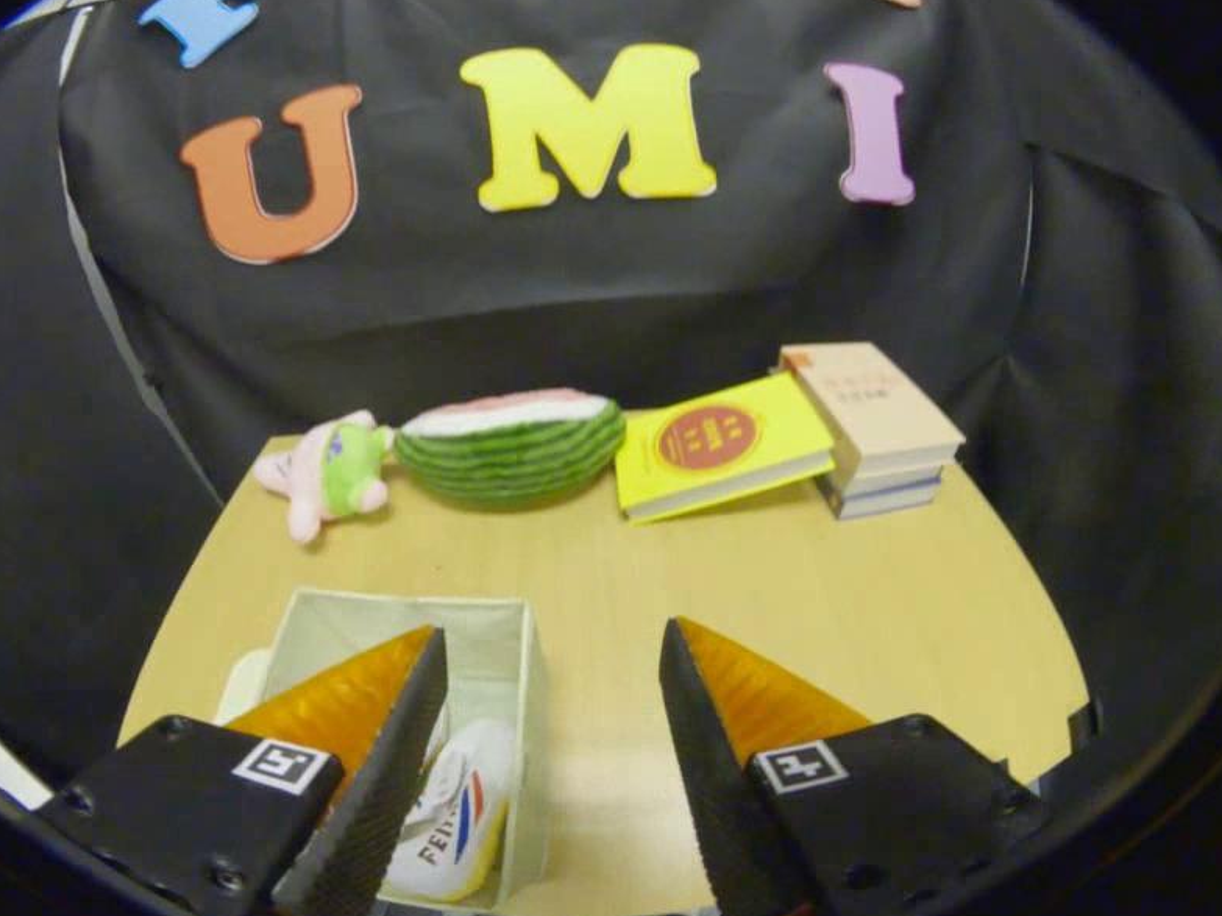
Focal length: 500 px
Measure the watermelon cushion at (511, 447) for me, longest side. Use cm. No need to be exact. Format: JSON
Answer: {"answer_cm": 27}
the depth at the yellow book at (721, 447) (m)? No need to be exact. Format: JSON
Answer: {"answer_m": 0.59}
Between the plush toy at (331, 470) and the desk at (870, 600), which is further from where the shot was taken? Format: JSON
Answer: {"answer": "plush toy"}
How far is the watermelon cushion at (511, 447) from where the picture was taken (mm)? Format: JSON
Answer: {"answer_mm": 571}
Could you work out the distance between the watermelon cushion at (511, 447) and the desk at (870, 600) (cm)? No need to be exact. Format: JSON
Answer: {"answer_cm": 44}
